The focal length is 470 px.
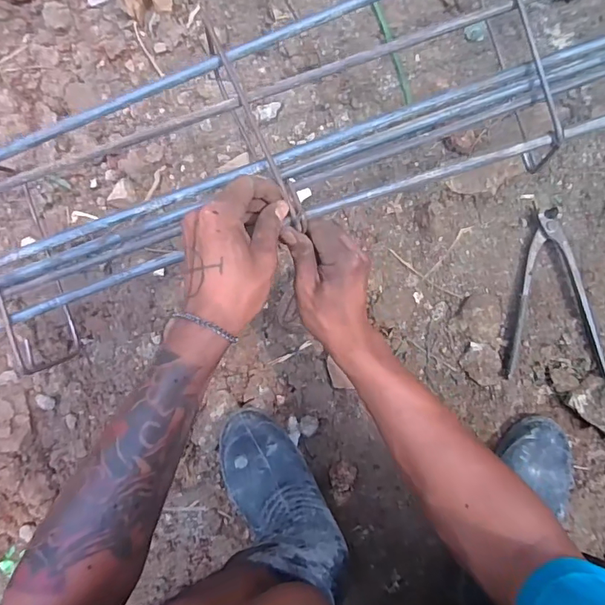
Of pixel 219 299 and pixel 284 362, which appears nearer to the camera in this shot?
pixel 219 299

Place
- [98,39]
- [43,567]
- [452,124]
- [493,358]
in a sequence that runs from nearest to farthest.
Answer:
[43,567] < [452,124] < [493,358] < [98,39]

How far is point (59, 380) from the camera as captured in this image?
0.68 meters

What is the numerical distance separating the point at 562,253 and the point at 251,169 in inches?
16.39

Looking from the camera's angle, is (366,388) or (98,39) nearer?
(366,388)

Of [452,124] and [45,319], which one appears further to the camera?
[45,319]

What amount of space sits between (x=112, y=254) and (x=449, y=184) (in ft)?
1.34

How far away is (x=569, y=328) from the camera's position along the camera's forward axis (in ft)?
1.89

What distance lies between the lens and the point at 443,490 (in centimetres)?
35.9

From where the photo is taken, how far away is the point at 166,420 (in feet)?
1.04

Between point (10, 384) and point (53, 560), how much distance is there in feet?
1.56

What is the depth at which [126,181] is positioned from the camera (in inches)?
25.98

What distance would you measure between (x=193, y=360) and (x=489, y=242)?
16.88 inches

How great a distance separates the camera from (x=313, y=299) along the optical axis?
400 mm

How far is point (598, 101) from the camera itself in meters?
0.58

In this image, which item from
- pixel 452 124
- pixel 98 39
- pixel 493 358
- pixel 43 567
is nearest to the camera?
pixel 43 567

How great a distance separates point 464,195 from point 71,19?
59.0 centimetres

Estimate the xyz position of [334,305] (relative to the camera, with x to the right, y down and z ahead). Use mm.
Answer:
(27, 2, 393)

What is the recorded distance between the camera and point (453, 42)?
61.2 centimetres

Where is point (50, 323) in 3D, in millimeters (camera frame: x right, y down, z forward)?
(-350, 30, 677)

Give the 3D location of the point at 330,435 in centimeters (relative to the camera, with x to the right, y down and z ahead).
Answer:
(3.8, 17.7, 62.2)

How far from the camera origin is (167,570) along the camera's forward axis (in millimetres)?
640

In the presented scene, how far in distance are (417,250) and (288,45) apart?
0.32 meters
